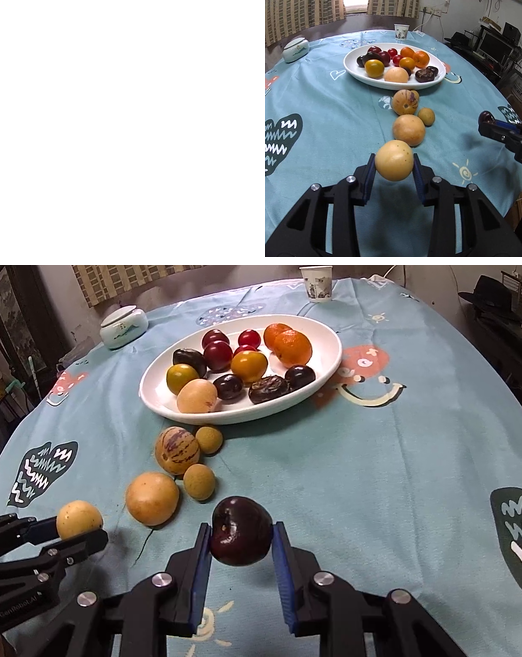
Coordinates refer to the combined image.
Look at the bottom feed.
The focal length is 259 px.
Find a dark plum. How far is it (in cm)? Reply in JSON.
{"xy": [241, 531], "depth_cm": 11.6}
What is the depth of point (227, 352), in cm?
30.9
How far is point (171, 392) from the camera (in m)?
0.317
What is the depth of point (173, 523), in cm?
20.0
